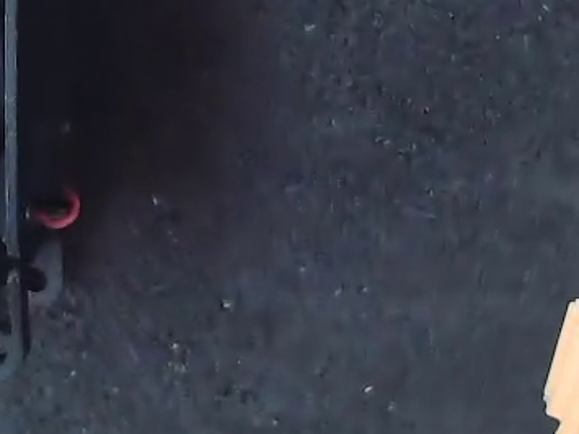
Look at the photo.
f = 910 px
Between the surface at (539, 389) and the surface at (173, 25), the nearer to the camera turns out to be the surface at (173, 25).
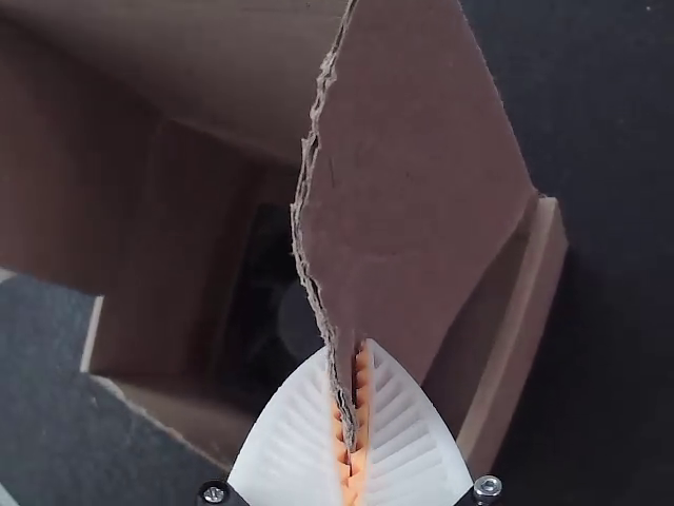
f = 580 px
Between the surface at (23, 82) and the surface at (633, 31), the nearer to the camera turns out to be the surface at (23, 82).
